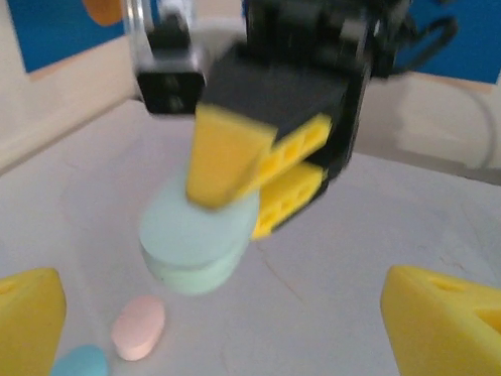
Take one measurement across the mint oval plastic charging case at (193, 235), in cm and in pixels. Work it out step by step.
True size ≈ 4.2 cm
Opposite edges: (140, 222), (246, 248)
Size in pixels = √((246 − 140)² + (248 − 222)²) = 109 px
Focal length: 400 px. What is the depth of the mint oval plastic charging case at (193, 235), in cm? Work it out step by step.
Depth = focal length × true size / size in pixels = 400 × 4.2 / 109 = 15.4 cm
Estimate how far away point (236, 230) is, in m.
0.146
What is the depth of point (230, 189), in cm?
15.1
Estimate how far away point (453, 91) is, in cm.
61.3
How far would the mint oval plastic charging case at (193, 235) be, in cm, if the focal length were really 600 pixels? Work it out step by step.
Depth = focal length × true size / size in pixels = 600 × 4.2 / 109 = 23.1 cm
